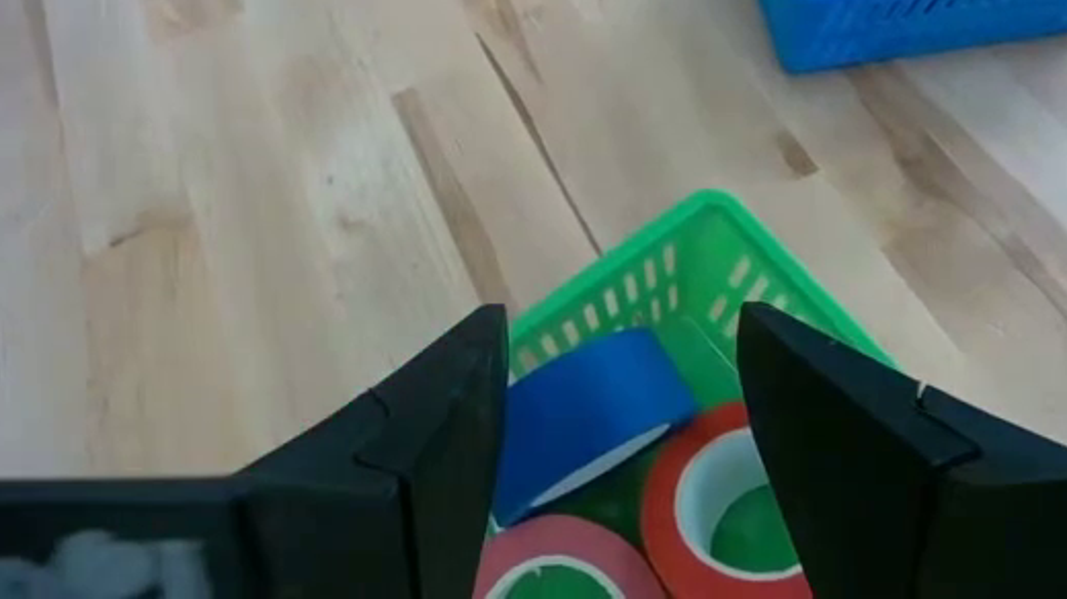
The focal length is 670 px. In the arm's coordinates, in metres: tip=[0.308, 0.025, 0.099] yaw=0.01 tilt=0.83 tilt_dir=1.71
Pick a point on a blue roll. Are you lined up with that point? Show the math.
Blue roll: at (589, 396)
Going straight down, the gripper lands at: (652, 408)
Error right in the picture ≈ -0.014 m
Error up in the picture ≈ 0.002 m
Picture right, in the arm's axes = (cos(yaw), sin(yaw)) = (cos(0.01), sin(0.01)) = (1.000, 0.010)
Picture up, in the arm's axes = (-sin(yaw), cos(yaw)) = (-0.010, 1.000)
Move = error right × picture right + error up × picture up = -0.014 × (1.000, 0.010) + 0.002 × (-0.010, 1.000) = (-0.014, 0.002) m
Goal = tip + move = (0.308, 0.025) + (-0.014, 0.002) = (0.294, 0.027) m
Length of the move = √((-0.014)² + 0.002²) = 0.014 m
Lined up (within 0.02 m)? 0.014 < 0.02, so yes
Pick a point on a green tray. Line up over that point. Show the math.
Green tray: at (692, 251)
Going straight down, the gripper lands at: (652, 408)
Error right in the picture ≈ 0.013 m
Error up in the picture ≈ 0.047 m
Picture right, in the arm's axes = (cos(yaw), sin(yaw)) = (cos(0.01), sin(0.01)) = (1.000, 0.010)
Picture up, in the arm's axes = (-sin(yaw), cos(yaw)) = (-0.010, 1.000)
Move = error right × picture right + error up × picture up = 0.013 × (1.000, 0.010) + 0.047 × (-0.010, 1.000) = (0.013, 0.047) m
Goal = tip + move = (0.308, 0.025) + (0.013, 0.047) = (0.321, 0.072) m
Length of the move = √(0.013² + 0.047²) = 0.049 m
Already lined up (within 0.02 m)? 0.049 ≥ 0.02, so no
